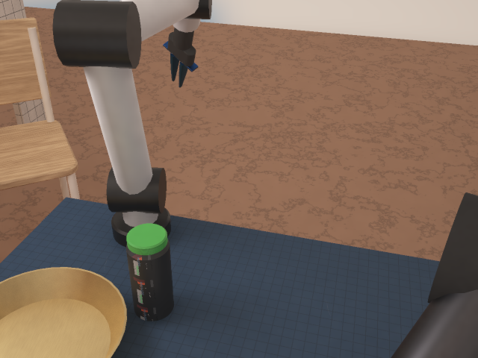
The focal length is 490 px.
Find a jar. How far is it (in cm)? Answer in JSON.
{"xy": [150, 271], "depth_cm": 66.9}
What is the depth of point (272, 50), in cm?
421.7
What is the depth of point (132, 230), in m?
0.679
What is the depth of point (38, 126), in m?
1.852
